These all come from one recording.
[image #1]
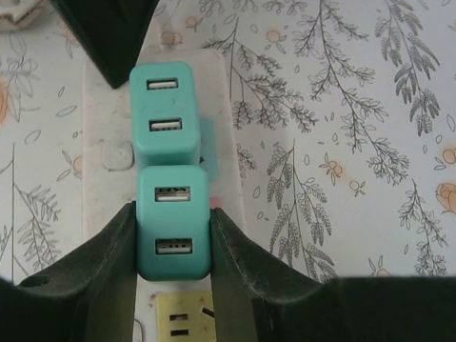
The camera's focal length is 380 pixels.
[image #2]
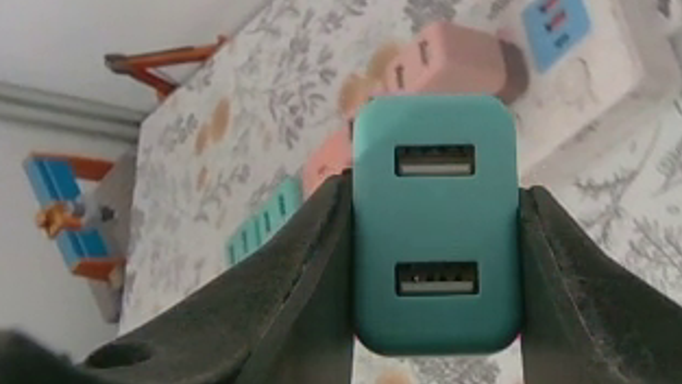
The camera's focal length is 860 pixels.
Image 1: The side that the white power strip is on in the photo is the left.
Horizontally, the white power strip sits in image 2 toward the right.
